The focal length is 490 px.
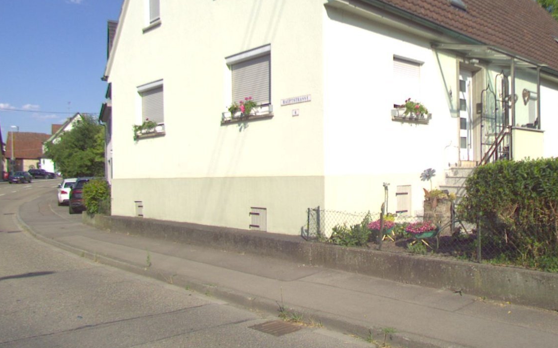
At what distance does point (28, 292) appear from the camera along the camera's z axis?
9333mm

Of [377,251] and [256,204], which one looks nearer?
[377,251]

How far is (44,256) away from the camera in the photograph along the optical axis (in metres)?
13.5

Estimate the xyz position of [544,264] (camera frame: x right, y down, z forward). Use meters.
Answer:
(2.99, 1.00, 5.29)

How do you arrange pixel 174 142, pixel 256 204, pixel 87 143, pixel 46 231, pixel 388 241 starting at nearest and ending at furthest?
pixel 388 241 → pixel 256 204 → pixel 174 142 → pixel 46 231 → pixel 87 143

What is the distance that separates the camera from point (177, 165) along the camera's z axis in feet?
38.5

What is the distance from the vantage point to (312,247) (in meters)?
8.07

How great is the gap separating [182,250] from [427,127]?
5660 millimetres

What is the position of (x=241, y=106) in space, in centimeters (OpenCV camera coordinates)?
(-73, -131, 1000)

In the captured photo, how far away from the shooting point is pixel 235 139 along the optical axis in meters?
9.87

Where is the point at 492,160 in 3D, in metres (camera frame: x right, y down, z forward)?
(5.08, -0.31, 11.25)

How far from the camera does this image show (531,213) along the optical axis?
16.6ft

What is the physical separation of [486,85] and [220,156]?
6580mm

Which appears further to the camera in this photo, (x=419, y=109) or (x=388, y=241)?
(x=419, y=109)

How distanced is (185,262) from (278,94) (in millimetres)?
4153

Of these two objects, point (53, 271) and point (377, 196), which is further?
point (53, 271)

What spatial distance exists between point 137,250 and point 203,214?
2692 millimetres

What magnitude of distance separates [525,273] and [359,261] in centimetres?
224

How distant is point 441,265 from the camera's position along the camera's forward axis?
6574 mm

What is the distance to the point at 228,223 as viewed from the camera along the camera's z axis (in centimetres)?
1006

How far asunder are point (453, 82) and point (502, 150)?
2.07m

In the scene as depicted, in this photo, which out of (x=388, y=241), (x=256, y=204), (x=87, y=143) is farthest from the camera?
(x=87, y=143)

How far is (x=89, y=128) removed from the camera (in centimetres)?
4726
